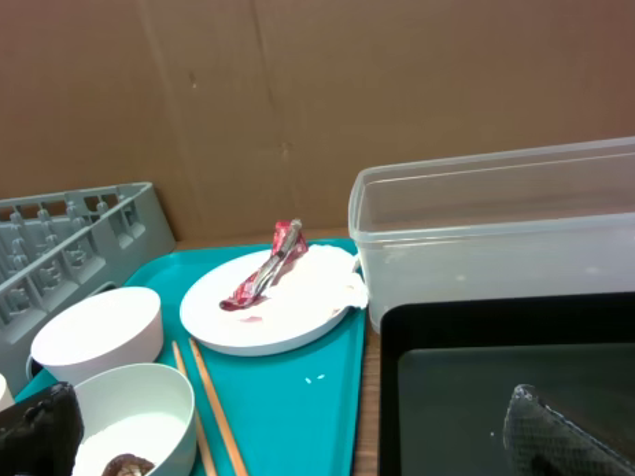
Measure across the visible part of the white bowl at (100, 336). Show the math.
Physical size ≈ 11.5 cm
Edges: (32, 356), (160, 316)
Size in the image = √((160 − 32)² + (356 − 316)²) = 134 px
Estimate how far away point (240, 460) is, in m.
0.304
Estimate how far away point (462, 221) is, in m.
0.511
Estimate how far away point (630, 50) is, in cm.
47.3
